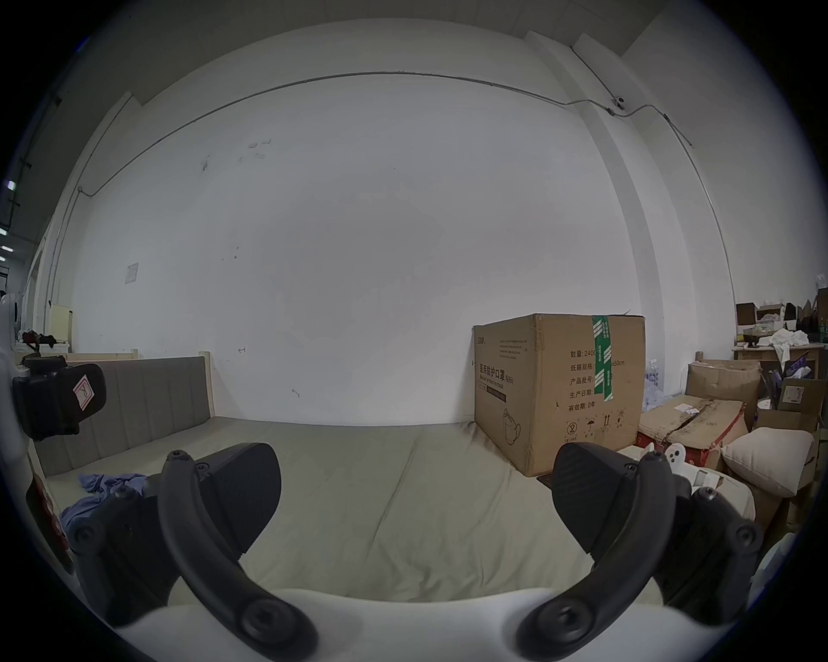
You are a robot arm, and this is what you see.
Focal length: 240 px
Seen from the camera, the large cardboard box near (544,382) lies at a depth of 62.6 cm.
